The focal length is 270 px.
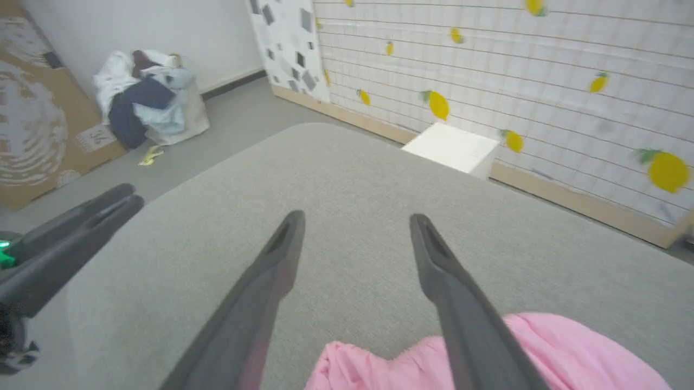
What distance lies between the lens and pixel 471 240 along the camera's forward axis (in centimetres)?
30.1

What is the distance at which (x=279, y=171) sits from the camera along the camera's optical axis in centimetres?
45.3

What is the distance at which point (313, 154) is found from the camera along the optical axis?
478 mm

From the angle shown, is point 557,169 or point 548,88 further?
point 557,169

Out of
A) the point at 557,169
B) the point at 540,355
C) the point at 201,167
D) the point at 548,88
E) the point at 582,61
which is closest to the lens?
the point at 540,355

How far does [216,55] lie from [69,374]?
1.94 m

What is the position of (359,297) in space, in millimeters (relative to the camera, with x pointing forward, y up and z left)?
(264, -102, -15)

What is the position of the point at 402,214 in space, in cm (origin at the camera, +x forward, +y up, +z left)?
(34.2, -2.7, -7.4)

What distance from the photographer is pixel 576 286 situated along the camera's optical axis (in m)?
0.25

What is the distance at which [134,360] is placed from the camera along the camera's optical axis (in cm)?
26.0

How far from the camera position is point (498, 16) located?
2.130 feet

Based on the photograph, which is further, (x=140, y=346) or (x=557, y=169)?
(x=557, y=169)

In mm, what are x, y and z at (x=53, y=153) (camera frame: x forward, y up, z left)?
(1267, 200, 1433)

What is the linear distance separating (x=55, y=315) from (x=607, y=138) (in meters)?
1.07

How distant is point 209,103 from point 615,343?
2.09m

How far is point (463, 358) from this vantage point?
0.200 feet

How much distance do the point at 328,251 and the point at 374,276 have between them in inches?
2.45

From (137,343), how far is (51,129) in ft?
5.22

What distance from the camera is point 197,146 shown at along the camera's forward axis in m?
1.41

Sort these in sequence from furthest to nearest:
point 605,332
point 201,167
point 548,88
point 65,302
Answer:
point 201,167 → point 548,88 → point 65,302 → point 605,332

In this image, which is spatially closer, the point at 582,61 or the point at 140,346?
the point at 140,346

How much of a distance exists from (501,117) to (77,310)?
982 mm

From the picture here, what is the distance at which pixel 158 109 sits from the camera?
1.23 m
